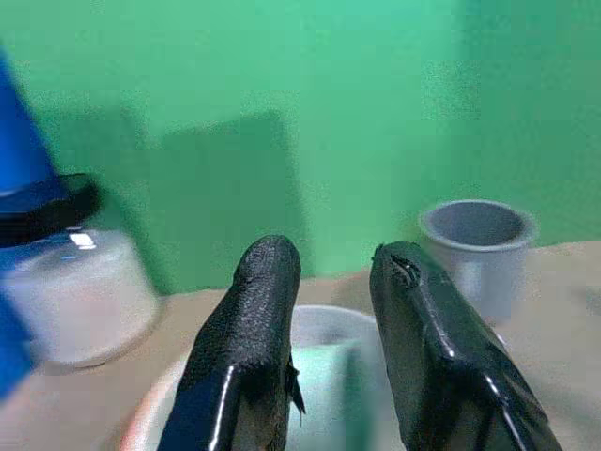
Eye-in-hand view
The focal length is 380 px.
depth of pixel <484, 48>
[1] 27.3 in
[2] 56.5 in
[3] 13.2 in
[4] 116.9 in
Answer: 3
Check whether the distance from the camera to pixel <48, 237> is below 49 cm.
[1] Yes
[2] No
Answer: 1
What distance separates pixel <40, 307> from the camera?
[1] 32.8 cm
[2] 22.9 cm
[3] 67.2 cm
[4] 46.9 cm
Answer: 1
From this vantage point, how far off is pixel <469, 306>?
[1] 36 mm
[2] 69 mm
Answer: 2
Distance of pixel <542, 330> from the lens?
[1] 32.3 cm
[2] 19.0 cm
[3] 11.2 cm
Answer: 1
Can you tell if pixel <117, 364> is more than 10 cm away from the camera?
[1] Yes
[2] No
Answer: 1
